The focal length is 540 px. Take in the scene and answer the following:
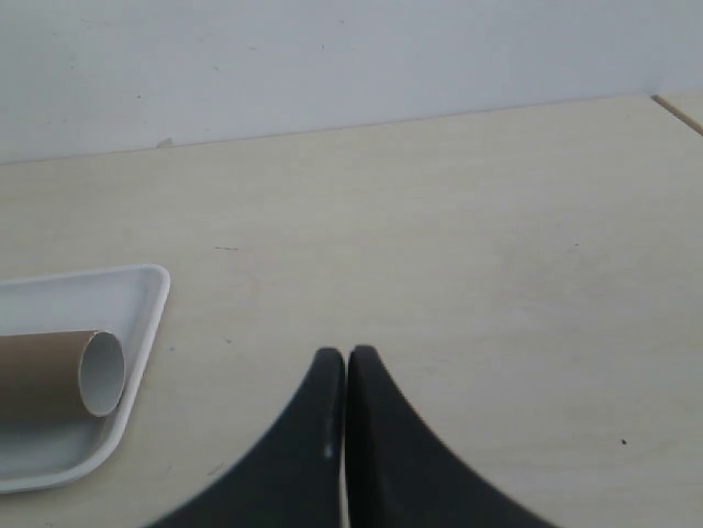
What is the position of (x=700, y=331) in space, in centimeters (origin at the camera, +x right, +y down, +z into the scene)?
(21.9, 5.6, 34.2)

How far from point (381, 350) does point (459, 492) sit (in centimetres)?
29.3

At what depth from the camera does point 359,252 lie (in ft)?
1.48

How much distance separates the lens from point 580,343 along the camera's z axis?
1.128 feet

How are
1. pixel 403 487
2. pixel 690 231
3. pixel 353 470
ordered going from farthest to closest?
1. pixel 690 231
2. pixel 353 470
3. pixel 403 487

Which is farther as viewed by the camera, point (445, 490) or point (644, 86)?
point (644, 86)

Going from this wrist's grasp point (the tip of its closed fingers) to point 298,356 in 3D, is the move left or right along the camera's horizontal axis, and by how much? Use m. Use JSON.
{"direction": "left", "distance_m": 0.034}

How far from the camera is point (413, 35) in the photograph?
600 mm

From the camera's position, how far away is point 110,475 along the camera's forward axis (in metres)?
0.30

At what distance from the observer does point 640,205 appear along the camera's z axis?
461 millimetres

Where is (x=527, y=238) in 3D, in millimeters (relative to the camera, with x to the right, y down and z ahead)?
(144, -3, 440)

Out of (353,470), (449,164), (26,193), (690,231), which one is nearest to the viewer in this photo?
(353,470)

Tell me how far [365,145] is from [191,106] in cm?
21.2

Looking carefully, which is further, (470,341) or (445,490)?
(470,341)

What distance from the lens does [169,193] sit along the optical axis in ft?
1.89

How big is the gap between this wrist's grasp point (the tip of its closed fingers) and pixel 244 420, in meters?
0.23

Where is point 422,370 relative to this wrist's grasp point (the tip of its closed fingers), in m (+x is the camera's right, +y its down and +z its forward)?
(0.046, 0.049, 0.219)

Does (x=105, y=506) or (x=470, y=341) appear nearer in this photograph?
(x=105, y=506)

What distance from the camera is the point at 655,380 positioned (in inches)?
12.41

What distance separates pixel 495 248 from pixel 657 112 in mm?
317

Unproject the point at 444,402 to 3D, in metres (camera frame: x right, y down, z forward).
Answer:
(0.055, 0.094, 0.318)

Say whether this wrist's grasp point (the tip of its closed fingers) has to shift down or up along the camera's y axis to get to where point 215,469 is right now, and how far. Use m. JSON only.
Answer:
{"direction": "down", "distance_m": 0.093}

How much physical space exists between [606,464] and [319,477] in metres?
0.26

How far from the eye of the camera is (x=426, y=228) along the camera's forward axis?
0.47 m

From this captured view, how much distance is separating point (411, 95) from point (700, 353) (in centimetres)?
41.8

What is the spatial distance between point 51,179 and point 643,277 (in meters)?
0.61

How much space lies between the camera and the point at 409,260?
433mm
